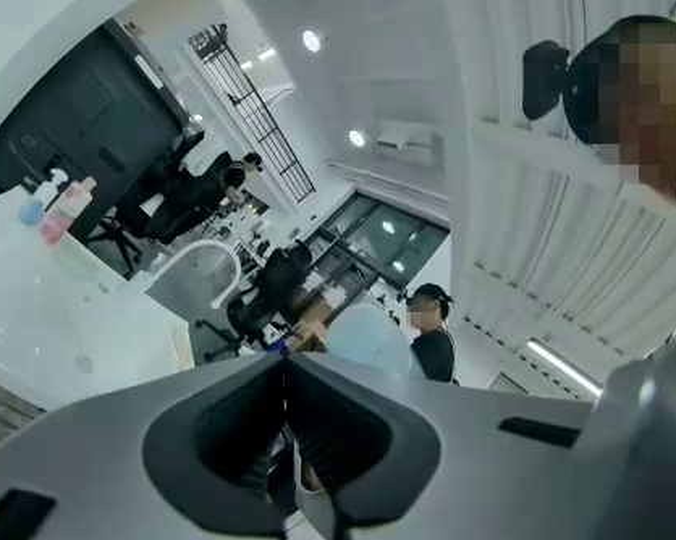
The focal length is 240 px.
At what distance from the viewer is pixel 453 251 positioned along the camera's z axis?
267.2cm

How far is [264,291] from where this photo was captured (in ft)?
5.917

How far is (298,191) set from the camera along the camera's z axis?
7300 millimetres

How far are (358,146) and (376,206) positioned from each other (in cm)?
180.2

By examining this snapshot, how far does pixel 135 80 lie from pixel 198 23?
128.5cm

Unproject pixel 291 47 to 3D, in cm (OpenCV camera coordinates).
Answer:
(-92.5, -556.8, 453.0)

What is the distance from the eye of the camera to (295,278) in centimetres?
173.1

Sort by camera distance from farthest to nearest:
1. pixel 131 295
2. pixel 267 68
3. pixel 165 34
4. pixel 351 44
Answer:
pixel 267 68, pixel 351 44, pixel 165 34, pixel 131 295

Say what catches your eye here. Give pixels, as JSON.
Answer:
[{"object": "white sink", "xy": [16, 301]}]

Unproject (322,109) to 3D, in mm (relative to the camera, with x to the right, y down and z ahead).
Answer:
(-286, -4484, 5921)

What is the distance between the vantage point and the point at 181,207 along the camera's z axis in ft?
4.478

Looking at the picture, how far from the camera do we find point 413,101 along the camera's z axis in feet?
14.050

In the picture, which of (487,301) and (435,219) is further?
(435,219)

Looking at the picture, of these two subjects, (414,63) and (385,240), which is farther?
(385,240)

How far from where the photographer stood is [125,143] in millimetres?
554

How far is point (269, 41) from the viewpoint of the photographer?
435.1cm

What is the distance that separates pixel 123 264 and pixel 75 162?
120.7cm

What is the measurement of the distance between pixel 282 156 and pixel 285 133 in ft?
2.150
